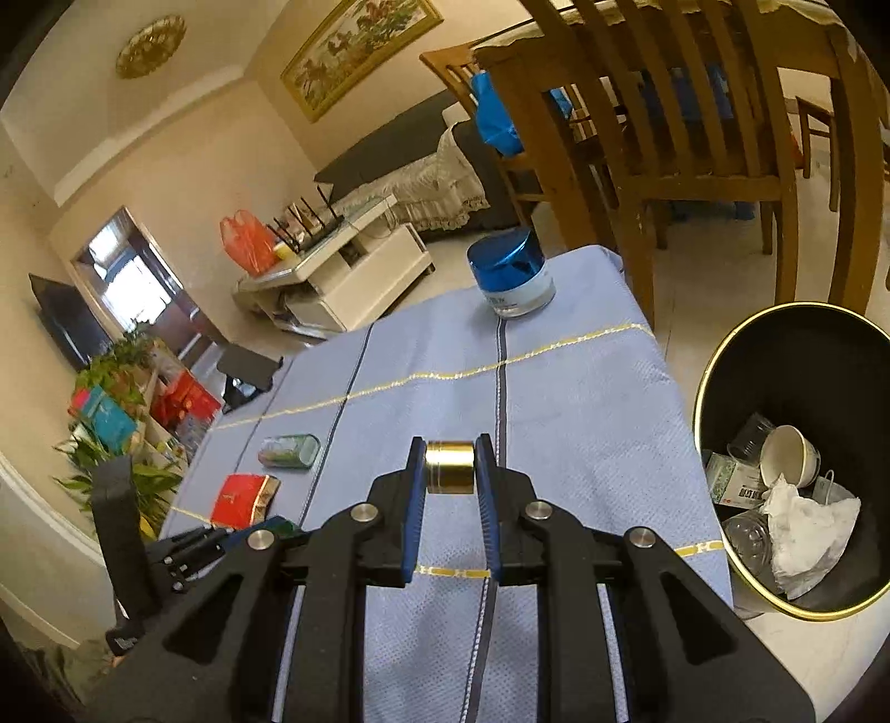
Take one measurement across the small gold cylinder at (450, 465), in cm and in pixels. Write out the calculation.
True size ≈ 1.9 cm
Edge pixels: (450, 441), (450, 494)
Size in the image = 494 - 441 = 53 px
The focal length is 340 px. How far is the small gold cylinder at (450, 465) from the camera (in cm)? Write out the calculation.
Distance from the camera = focal length × true size / size in the image = 340 × 1.9 / 53 = 12.2 cm
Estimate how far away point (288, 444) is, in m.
0.286
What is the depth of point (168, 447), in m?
0.962
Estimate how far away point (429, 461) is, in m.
0.112
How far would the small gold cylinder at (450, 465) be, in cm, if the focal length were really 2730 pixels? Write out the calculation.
Distance from the camera = focal length × true size / size in the image = 2730 × 1.9 / 53 = 97.9 cm
